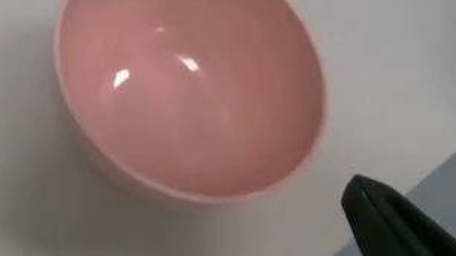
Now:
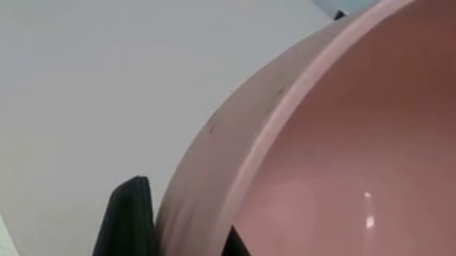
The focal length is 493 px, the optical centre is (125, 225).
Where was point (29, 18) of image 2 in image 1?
out of view
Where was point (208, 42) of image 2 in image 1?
out of view
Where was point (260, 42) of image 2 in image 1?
out of view
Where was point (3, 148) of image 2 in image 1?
out of view
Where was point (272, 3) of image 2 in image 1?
out of view
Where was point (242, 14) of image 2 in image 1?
out of view
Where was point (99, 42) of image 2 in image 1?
out of view
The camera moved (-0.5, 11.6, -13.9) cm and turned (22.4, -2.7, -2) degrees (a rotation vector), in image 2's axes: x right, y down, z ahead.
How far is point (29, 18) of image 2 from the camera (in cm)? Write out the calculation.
Match in image 1: out of view, so can't triangulate
Estimated depth ~ 55.8 cm
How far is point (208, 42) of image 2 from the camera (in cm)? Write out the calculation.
Match in image 1: out of view, so can't triangulate
Estimated depth ~ 61.4 cm
